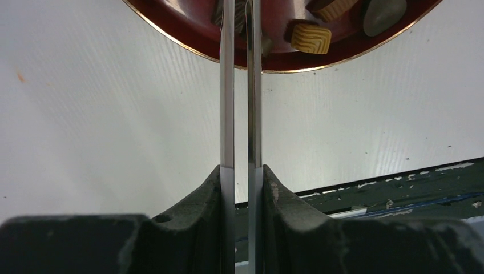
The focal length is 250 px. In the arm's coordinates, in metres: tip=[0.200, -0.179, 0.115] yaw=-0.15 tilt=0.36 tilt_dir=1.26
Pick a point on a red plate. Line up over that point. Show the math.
Red plate: pixel (178, 17)
Where the gripper would land: (236, 101)
Error right in the image ≈ -0.044 m
Error up in the image ≈ 0.076 m
Image right, in the arm's axes = (cos(yaw), sin(yaw)) = (cos(-0.15), sin(-0.15)) = (0.989, -0.149)
Image up, in the arm's axes = (-sin(yaw), cos(yaw)) = (0.149, 0.989)
Move = error right * image right + error up * image up = -0.044 * (0.989, -0.149) + 0.076 * (0.149, 0.989) = (-0.032, 0.082) m
Goal = tip + move = (0.200, -0.179) + (-0.032, 0.082) = (0.168, -0.097) m
Distance to move = sqrt((-0.032)^2 + 0.082^2) = 0.088 m
Already lined up (within 0.02 m)? 0.088 >= 0.02, so no
